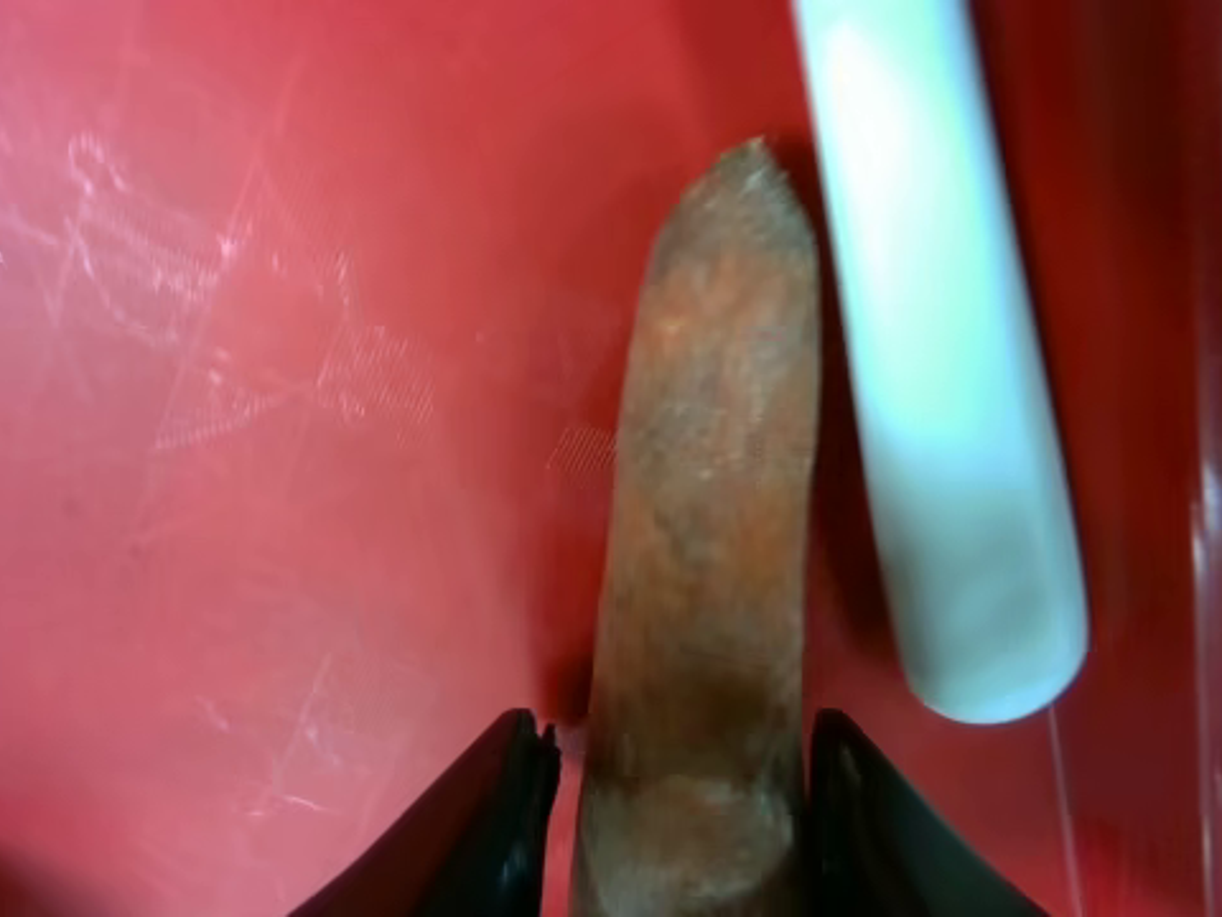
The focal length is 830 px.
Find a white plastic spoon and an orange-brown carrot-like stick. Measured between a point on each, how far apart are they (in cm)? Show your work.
White plastic spoon: at (935, 383), depth ≈ 7.8 cm
Orange-brown carrot-like stick: at (706, 434), depth ≈ 7.7 cm
Difference in the image plane ≈ 2.2 cm
Depth difference = 7.8 - 7.7 = 0.1 cm
Total distance = √(difference in the image plane² + depth difference²) = √(2.2² + 0.1²) = 2.2 cm
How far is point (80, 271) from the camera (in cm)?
7.9
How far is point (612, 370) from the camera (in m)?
0.087
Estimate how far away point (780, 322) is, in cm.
7.6
